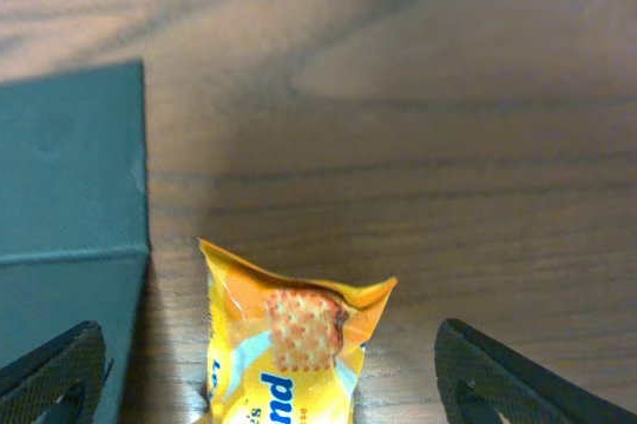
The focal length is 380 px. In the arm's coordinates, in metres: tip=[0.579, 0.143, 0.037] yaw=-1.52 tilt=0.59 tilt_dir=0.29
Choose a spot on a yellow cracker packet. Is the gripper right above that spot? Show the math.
Yellow cracker packet: at (293, 328)
Spot straight below the gripper: (271, 340)
Gap right in the image ≈ 0.005 m
Gap up in the image ≈ 0.004 m
Image right, in the arm's axes = (cos(yaw), sin(yaw)) = (cos(-1.52), sin(-1.52)) = (0.051, -0.999)
Image up, in the arm's axes = (-sin(yaw), cos(yaw)) = (0.999, 0.051)
Move = gap right × image right + gap up × image up = 0.005 × (0.051, -0.999) + 0.004 × (0.999, 0.051) = (0.004, -0.005) m
Goal = tip + move = (0.579, 0.143) + (0.004, -0.005) = (0.583, 0.138) m
Length of the move = √(0.004² + (-0.005)²) = 0.006 m
Lined up (within 0.02 m)? 0.006 < 0.02, so yes
